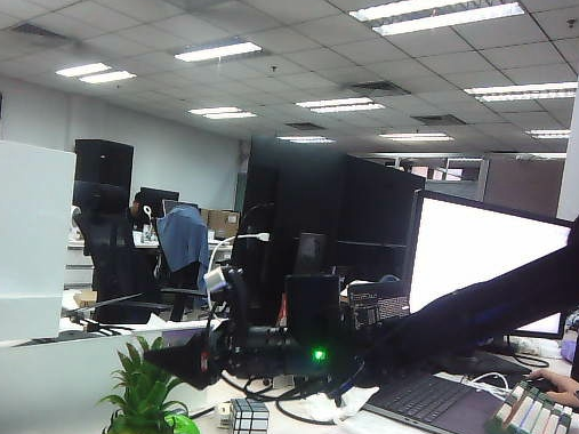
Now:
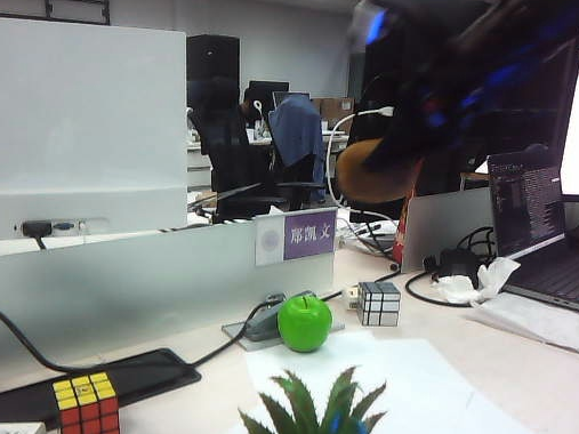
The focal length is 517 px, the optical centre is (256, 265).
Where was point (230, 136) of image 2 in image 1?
[115, 238]
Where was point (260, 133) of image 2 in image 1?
[148, 236]
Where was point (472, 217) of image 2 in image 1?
hidden
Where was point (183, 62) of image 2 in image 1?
[71, 178]
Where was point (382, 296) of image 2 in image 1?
[251, 414]
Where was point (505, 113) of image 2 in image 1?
[364, 245]
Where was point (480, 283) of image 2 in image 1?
[342, 402]
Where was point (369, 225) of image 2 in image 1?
hidden
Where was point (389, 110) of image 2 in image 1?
[266, 236]
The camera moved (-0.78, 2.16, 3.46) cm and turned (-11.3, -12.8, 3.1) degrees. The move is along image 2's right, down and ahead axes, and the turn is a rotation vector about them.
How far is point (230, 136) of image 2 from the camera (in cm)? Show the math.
In image 1: (115, 238)
Lens distortion: small
With the camera's turn undone = (115, 238) rotated by (11.3, 12.8, -3.1) degrees = (228, 140)
Disparity in y = 140 − 136 = 4 px, too small to triangulate
Depth ≈ 261.7 cm
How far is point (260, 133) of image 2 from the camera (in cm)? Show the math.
In image 1: (148, 236)
Lens distortion: small
With the camera's turn undone = (148, 236) rotated by (11.3, 12.8, -3.1) degrees = (260, 136)
Disparity in y = 136 − 133 = 3 px, too small to triangulate
Depth ≈ 446.1 cm
